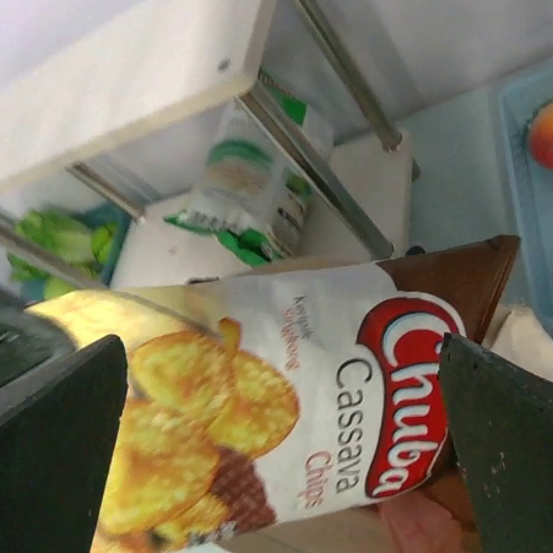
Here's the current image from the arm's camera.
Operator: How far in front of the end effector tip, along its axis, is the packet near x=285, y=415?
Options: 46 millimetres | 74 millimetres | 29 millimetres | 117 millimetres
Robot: 29 millimetres
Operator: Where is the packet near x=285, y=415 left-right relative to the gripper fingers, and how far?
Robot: 1 millimetre to the right
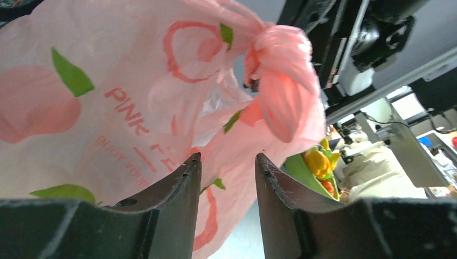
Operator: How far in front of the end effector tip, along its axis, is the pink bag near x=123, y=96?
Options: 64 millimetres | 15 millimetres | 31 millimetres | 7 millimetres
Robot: 64 millimetres
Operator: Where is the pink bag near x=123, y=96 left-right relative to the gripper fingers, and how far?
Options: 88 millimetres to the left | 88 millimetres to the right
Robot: 88 millimetres to the left
